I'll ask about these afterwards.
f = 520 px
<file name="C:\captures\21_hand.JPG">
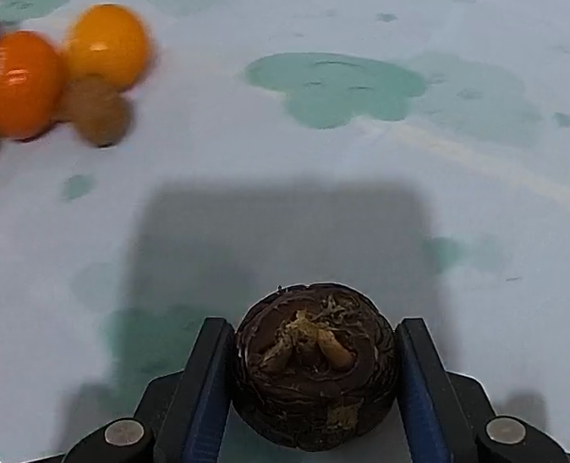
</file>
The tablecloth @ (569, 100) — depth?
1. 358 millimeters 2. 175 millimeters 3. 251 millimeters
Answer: 2. 175 millimeters
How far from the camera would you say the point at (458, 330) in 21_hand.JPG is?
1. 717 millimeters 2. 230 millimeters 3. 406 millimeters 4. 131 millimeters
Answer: 4. 131 millimeters
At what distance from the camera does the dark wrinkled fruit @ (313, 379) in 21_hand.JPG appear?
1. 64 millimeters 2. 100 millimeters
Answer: 2. 100 millimeters
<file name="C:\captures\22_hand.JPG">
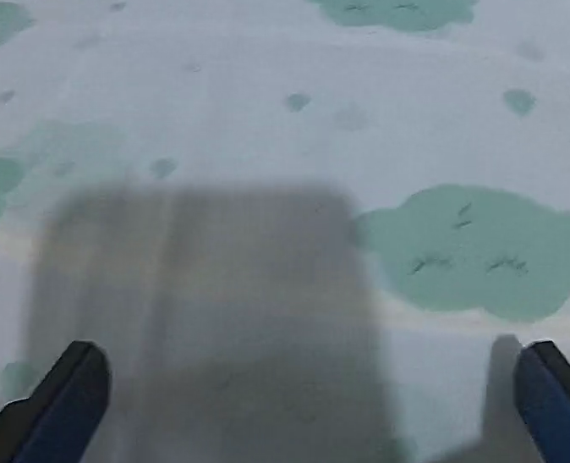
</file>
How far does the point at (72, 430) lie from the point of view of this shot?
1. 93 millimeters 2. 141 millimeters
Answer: 1. 93 millimeters
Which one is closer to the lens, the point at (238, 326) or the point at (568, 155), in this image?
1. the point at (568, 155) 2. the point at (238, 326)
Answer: 2. the point at (238, 326)
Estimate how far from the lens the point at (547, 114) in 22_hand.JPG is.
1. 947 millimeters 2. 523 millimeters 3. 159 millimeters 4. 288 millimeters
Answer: 3. 159 millimeters
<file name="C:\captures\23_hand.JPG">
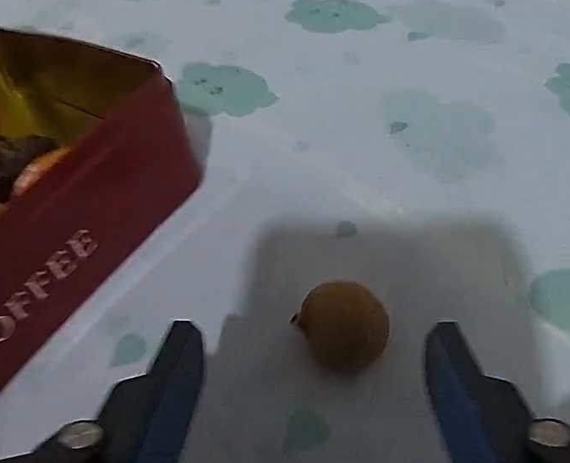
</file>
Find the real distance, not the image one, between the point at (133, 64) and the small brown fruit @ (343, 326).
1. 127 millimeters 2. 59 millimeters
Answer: 1. 127 millimeters
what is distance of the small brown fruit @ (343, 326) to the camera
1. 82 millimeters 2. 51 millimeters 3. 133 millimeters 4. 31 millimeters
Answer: 3. 133 millimeters
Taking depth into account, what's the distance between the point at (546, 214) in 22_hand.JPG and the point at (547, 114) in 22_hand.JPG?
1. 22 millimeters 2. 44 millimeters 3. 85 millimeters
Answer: 2. 44 millimeters
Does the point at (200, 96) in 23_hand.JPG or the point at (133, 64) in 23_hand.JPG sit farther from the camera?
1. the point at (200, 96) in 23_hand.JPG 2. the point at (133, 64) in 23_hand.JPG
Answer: 1. the point at (200, 96) in 23_hand.JPG
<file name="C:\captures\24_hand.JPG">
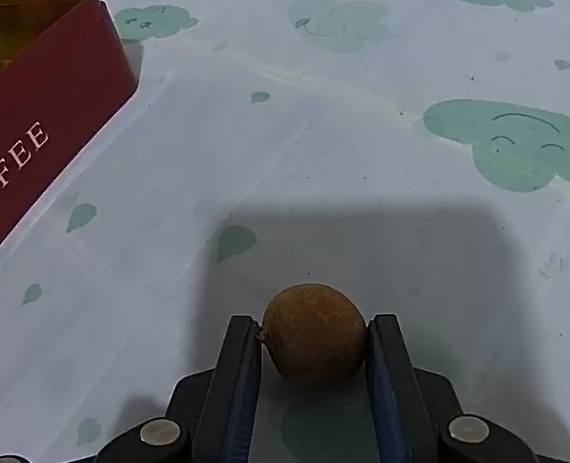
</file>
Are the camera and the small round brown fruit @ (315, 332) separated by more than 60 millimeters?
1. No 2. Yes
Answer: 2. Yes
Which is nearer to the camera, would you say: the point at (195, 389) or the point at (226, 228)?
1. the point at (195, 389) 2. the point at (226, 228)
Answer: 1. the point at (195, 389)
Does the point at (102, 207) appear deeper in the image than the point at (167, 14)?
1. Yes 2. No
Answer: 2. No
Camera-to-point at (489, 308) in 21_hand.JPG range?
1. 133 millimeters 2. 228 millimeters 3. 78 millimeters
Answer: 1. 133 millimeters
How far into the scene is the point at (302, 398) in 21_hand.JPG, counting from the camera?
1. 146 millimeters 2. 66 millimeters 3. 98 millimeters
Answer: 3. 98 millimeters
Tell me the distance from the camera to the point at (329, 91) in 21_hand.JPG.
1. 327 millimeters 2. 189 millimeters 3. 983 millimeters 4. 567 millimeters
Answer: 2. 189 millimeters
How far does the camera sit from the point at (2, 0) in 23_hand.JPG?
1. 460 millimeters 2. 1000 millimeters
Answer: 1. 460 millimeters
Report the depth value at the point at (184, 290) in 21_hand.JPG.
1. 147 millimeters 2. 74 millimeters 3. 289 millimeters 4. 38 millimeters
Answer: 1. 147 millimeters
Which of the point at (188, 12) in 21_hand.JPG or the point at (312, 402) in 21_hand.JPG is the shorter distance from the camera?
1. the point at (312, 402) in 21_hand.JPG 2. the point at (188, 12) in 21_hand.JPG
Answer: 1. the point at (312, 402) in 21_hand.JPG
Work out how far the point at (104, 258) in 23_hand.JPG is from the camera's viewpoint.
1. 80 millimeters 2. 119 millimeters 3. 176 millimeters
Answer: 3. 176 millimeters
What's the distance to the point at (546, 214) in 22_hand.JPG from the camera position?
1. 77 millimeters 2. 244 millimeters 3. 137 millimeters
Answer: 3. 137 millimeters
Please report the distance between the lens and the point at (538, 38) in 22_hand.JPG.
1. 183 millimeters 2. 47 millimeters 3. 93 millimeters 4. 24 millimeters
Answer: 1. 183 millimeters
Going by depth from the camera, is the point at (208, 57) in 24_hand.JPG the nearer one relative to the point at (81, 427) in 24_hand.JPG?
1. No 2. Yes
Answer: 1. No
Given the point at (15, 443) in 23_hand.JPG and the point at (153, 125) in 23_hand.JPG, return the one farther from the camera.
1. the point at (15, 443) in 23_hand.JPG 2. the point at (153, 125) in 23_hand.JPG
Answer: 2. the point at (153, 125) in 23_hand.JPG
